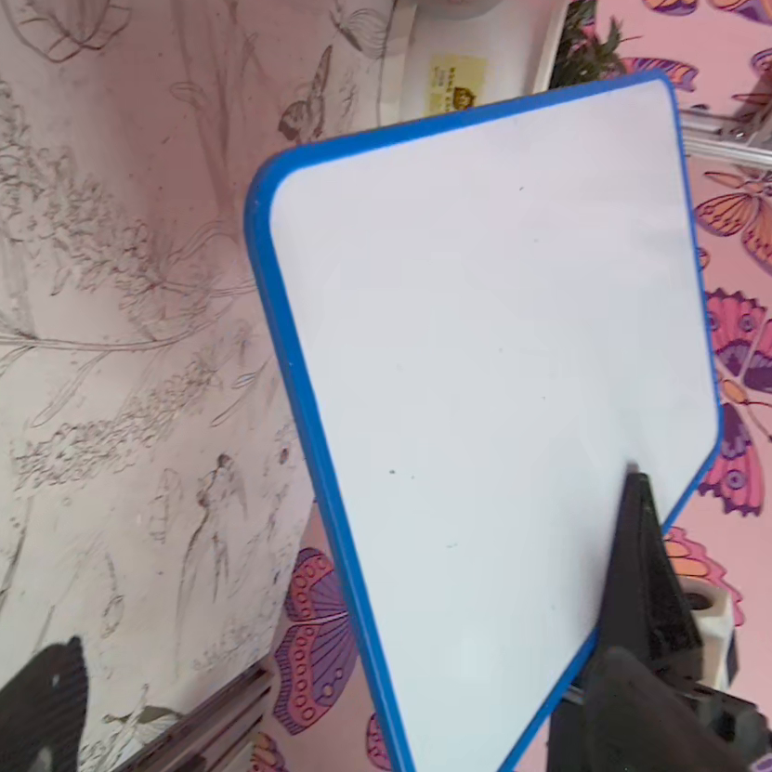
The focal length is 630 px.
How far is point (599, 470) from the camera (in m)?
0.277
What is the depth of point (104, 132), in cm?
23.7
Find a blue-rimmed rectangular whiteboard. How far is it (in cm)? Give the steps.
Position in the image: (473, 250)
Opposite edges: (448, 115), (570, 679)
Span in pixels = √((570 − 448)² + (679 − 115)²) = 577 px
Real span ≈ 21.3 cm
Distance = focal length × real span ÷ span in pixels = 630 × 21.3 ÷ 577 = 23.3 cm
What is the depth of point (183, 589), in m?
0.408
